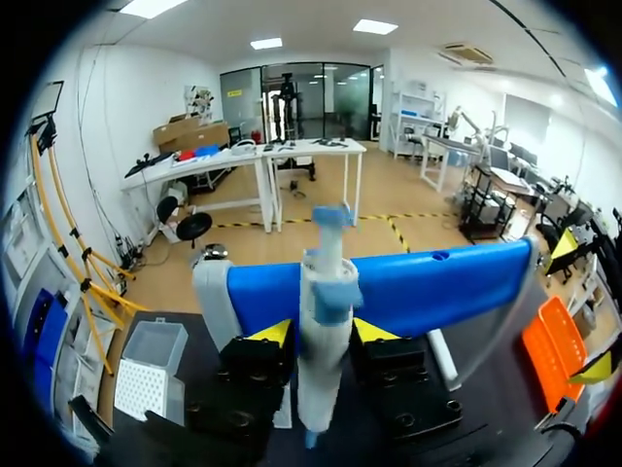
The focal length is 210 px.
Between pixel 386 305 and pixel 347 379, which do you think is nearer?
pixel 386 305

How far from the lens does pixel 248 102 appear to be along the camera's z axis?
4.336 meters

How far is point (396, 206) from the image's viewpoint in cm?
225.5

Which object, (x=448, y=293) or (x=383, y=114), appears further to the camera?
(x=383, y=114)

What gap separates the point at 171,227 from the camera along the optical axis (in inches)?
64.75

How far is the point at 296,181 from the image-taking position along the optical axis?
2789mm

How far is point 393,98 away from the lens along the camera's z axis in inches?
135.65

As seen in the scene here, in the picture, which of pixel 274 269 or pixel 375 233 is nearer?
pixel 274 269

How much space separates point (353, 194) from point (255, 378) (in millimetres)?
2564

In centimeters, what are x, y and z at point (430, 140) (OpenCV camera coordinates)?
(163.1, -153.0, 249.7)

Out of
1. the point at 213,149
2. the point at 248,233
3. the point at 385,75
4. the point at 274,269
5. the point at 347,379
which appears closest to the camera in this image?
the point at 274,269

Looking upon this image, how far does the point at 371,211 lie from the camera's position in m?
2.161

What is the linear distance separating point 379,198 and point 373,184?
457 mm

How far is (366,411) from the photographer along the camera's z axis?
9.23 inches

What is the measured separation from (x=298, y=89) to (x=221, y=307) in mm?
5813

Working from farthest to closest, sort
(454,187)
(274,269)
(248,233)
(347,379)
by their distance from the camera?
(454,187), (248,233), (347,379), (274,269)

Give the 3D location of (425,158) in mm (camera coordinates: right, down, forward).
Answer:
(1680, -1368, 2821)

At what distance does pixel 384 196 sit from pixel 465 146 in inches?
66.55

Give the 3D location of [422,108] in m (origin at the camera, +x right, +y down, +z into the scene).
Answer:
(2.255, -2.992, 3.464)

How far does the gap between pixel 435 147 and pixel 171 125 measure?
4.166 metres

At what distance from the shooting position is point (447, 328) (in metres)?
0.335

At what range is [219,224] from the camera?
202.8cm

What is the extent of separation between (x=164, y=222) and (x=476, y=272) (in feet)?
5.477
